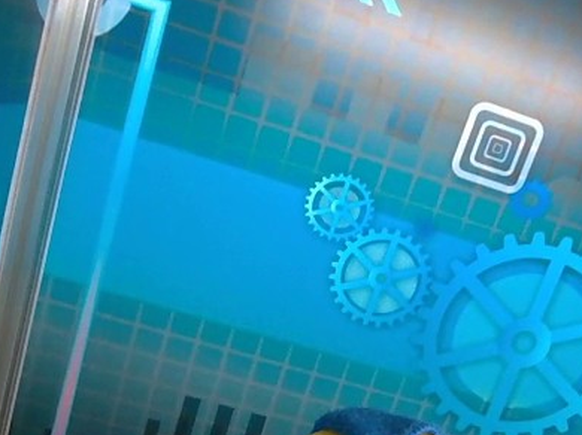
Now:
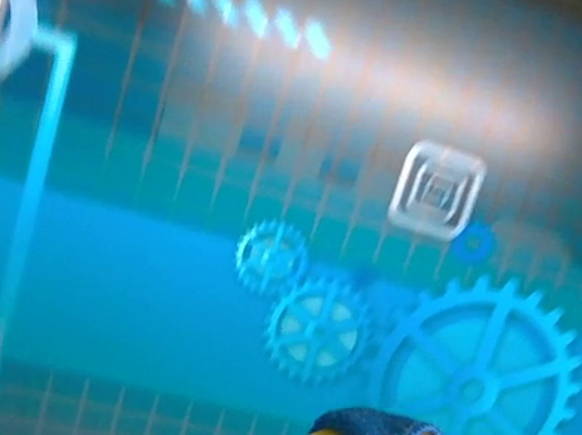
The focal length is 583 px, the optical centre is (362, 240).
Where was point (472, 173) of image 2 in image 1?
[532, 131]
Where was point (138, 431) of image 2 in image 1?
[214, 361]
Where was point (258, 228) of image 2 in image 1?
[328, 179]
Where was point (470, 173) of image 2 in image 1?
[531, 131]
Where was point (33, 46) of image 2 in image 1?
[132, 6]
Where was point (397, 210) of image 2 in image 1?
[459, 165]
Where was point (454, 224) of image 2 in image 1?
[513, 180]
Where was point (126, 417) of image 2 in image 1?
[204, 348]
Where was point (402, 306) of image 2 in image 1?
[460, 257]
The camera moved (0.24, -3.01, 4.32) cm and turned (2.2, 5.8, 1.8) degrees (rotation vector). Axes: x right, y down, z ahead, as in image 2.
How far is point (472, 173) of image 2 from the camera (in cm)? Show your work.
Same point in image 1: (532, 131)
Lens distortion: small
Corrected for the turn = (532, 131) rotated by (-2.2, -5.8, -1.8) degrees = (466, 152)
Shift in y = 152 − 173 = -21 px
Pixels from centre = 152 − 240 = -88 px
Depth = (focal length × move down − pixels from centre × move ahead) / shift = (583 × (-3.01) − (-88) × 4.32) / (-21) = (-1754.83 − (-380.16)) / (-21) = -1374.67 / (-21) = 65.5 cm
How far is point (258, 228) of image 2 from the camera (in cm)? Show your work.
Same point in image 1: (328, 179)
Lens distortion: small
Corrected for the turn = (328, 179) rotated by (-2.2, -5.8, -1.8) degrees = (267, 203)
Shift in y = 203 − 228 = -25 px
Pixels from centre = 203 − 240 = -37 px
Depth = (focal length × move down − pixels from centre × move ahead) / shift = (583 × (-3.01) − (-37) × 4.32) / (-25) = (-1754.83 − (-159.84)) / (-25) = -1594.99 / (-25) = 63.8 cm
